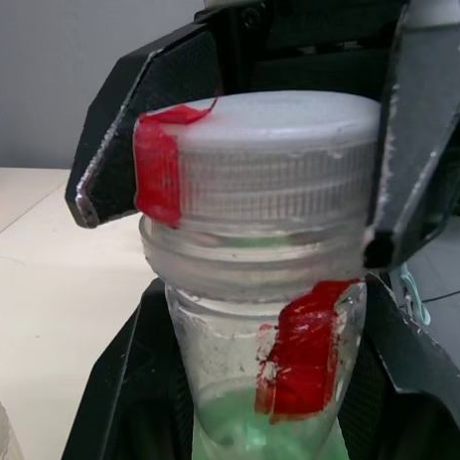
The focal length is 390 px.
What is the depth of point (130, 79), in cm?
6.6
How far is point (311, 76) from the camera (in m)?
0.099
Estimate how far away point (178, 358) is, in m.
0.064
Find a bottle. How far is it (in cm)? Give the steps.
Pixel: (259, 315)
Endpoints: (166, 284), (364, 284)
Apparent span = 364 - 166 = 198 px
True span ≈ 3.0 cm
Distance from the camera = focal length · true span / apparent span = 390 · 3.0 / 198 = 5.9 cm
